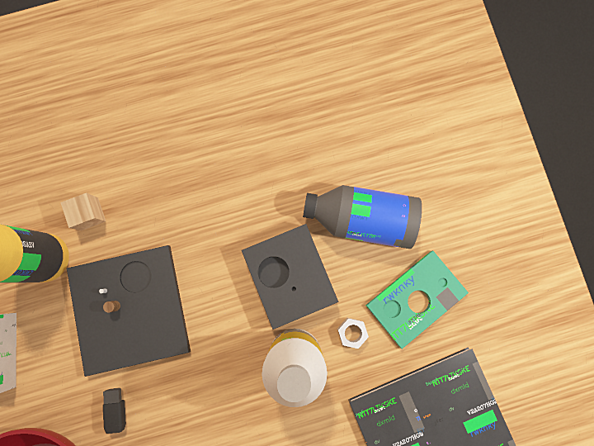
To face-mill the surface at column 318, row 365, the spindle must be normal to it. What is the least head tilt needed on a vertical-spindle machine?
Around 60°.
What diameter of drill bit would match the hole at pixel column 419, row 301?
Around 1.1in.
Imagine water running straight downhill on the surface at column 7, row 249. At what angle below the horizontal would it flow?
Around 62°.
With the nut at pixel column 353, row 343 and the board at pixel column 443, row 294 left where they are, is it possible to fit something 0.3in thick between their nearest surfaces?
Yes.
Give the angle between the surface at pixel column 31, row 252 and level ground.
Around 90°.
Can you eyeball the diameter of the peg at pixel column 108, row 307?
Around 0.5in.
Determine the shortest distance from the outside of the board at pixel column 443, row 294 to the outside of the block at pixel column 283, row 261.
Around 1.4in.
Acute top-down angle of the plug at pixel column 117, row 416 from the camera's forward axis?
Around 5°.
